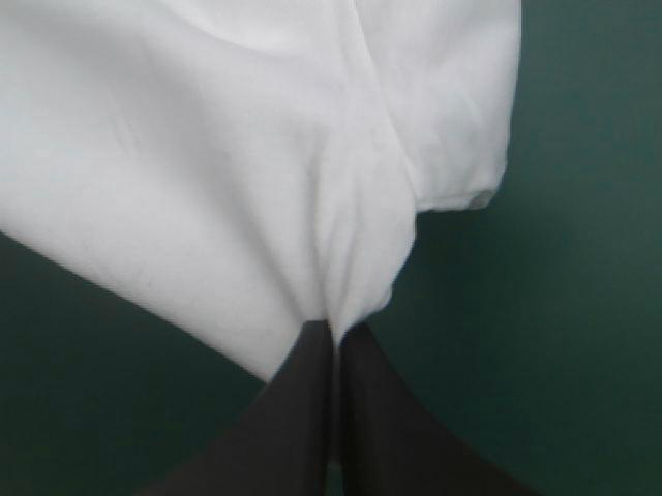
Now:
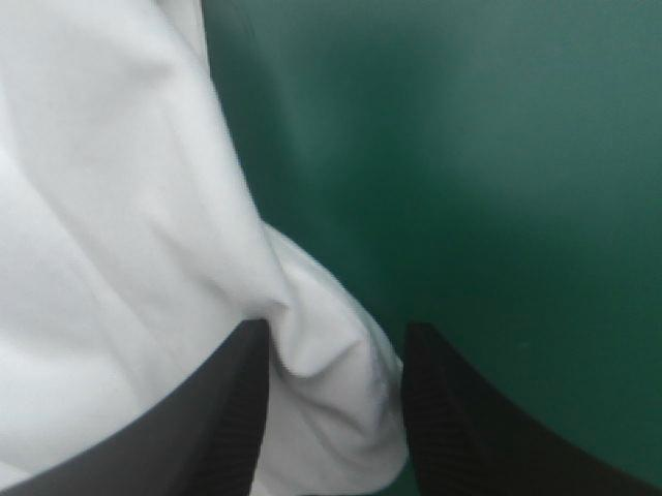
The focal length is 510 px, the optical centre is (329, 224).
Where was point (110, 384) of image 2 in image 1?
out of view
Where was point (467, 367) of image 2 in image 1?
on the gripper
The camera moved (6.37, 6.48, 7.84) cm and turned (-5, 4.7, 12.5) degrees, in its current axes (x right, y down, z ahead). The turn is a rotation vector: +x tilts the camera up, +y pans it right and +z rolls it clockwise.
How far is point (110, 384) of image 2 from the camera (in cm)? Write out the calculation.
Match in image 1: out of view, so can't triangulate
Depth by eye ~ 14.3 cm
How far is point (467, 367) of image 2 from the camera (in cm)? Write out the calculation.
Match in image 1: it moves with the camera, so can't triangulate
Depth by eye ~ 9.7 cm
